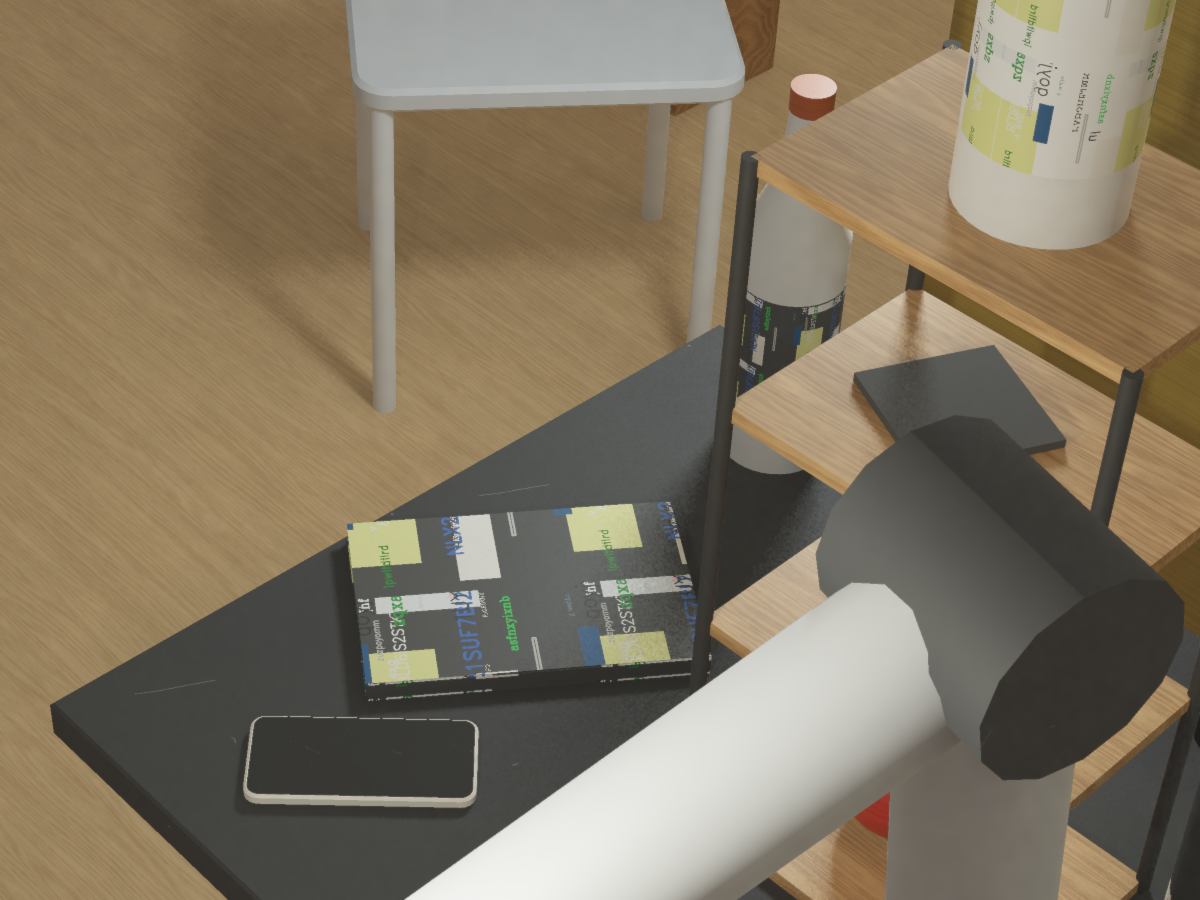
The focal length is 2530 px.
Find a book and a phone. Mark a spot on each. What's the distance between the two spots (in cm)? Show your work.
Book: at (521, 600), depth ≈ 167.7 cm
Phone: at (361, 762), depth ≈ 157.0 cm
Difference across the image ≈ 13.4 cm
Depth difference = 167.7 − 157.0 = 10.7 cm
Distance = √(difference across the image² + depth difference²) = √(13.4² + 10.7²) = 17.1 cm
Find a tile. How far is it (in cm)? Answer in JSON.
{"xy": [960, 393], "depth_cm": 135.7}
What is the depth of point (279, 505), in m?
2.926
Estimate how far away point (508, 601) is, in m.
1.676
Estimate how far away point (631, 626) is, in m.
1.663
